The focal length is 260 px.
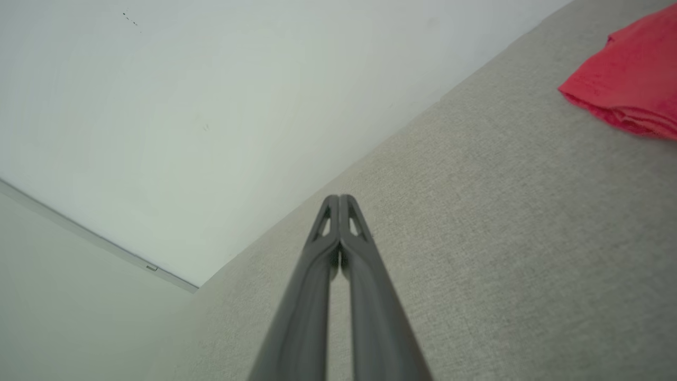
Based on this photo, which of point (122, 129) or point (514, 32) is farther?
point (122, 129)

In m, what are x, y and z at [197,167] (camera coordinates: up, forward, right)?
(0.054, 0.741, -0.404)

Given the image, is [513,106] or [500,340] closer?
[500,340]

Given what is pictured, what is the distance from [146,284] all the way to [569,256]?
4.073 ft

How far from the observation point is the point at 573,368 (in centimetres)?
12.4

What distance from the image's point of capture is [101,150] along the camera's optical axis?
0.723 meters

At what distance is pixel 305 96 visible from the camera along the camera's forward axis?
2.019 ft

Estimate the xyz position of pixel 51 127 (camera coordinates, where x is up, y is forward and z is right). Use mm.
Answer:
(158, 665, -778)

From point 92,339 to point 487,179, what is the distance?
1.168 meters

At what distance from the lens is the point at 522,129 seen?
9.44 inches

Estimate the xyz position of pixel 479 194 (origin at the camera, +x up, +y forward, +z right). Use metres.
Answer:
(-0.007, 0.225, 0.123)

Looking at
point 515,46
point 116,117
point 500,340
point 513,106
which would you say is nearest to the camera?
point 500,340

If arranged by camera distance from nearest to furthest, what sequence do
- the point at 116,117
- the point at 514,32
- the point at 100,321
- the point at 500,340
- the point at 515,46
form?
1. the point at 500,340
2. the point at 515,46
3. the point at 514,32
4. the point at 116,117
5. the point at 100,321

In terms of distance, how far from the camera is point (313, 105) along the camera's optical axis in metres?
0.626

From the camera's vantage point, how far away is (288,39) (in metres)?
0.550

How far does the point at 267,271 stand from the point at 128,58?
0.592 meters

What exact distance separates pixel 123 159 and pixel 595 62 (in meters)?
0.989

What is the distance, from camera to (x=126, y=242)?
944mm

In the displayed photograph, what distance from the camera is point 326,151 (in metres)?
0.692

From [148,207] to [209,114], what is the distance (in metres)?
0.433

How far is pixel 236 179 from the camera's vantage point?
757 millimetres

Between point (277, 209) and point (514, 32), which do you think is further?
point (277, 209)

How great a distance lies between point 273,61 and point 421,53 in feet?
1.059
